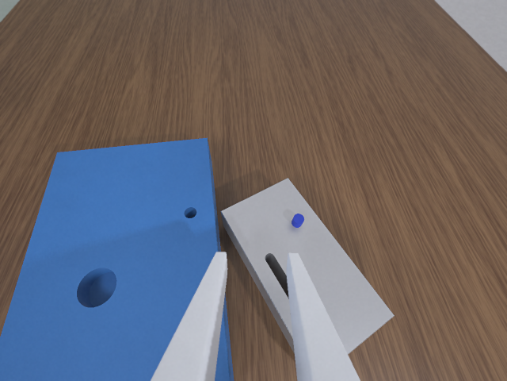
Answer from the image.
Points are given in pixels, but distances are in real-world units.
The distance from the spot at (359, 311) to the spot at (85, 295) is 187 millimetres.
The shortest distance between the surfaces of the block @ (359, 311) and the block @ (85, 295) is 5 millimetres.
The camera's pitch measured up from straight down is 30°.
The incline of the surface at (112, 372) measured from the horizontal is 0°.
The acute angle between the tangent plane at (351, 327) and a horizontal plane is 0°.
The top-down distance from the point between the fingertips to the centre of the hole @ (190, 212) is 67 millimetres.
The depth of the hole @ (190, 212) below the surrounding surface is 15 millimetres.
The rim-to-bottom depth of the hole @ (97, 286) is 14 millimetres.
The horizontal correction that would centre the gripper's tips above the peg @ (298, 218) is 53 millimetres.
